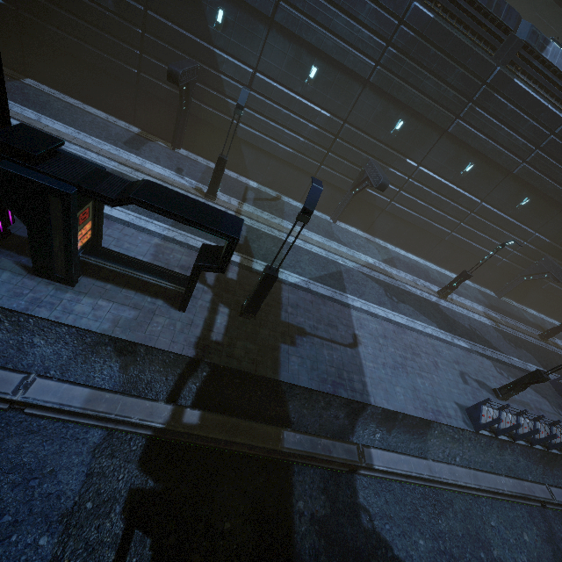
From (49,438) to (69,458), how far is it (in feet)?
2.39

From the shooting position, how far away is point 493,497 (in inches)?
451

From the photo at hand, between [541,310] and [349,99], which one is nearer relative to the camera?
[349,99]

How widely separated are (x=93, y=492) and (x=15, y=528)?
4.46 ft

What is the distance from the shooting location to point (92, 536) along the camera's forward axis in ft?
20.4

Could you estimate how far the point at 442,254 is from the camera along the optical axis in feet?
78.8

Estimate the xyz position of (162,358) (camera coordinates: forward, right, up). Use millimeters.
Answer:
(8797, -3697, -2433)

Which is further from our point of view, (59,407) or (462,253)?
(462,253)

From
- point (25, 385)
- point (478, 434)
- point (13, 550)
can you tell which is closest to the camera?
point (13, 550)

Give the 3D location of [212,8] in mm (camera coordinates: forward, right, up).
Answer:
(14312, -3511, 13888)

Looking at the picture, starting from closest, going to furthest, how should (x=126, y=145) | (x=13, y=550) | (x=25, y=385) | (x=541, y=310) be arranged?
(x=13, y=550)
(x=25, y=385)
(x=126, y=145)
(x=541, y=310)

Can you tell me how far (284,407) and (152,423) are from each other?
4.34 metres

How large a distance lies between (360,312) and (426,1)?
16.0 m

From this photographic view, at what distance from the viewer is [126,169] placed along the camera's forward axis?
14359 millimetres

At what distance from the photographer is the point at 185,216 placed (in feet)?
24.5

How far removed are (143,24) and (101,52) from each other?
2.89m

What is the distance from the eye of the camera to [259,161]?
19250 millimetres

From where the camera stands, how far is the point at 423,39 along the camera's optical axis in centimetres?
1493

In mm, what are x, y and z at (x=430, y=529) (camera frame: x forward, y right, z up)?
(9617, 5124, -8490)

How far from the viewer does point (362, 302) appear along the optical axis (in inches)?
608

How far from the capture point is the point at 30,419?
709 centimetres

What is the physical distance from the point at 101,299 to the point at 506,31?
76.2ft

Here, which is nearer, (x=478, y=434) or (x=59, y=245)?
(x=59, y=245)
